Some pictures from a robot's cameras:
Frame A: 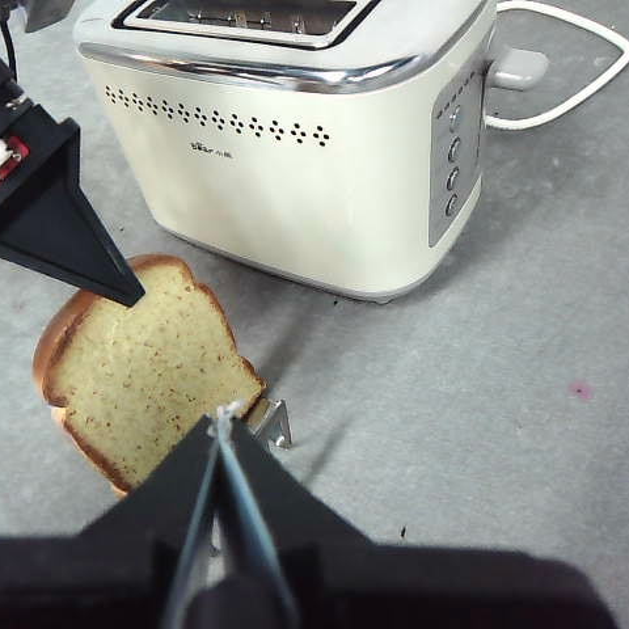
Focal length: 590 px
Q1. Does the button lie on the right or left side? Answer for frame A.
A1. right

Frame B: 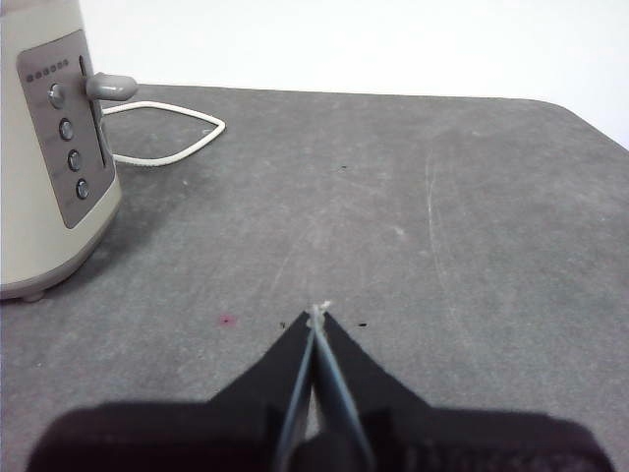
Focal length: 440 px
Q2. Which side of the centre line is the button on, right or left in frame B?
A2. left

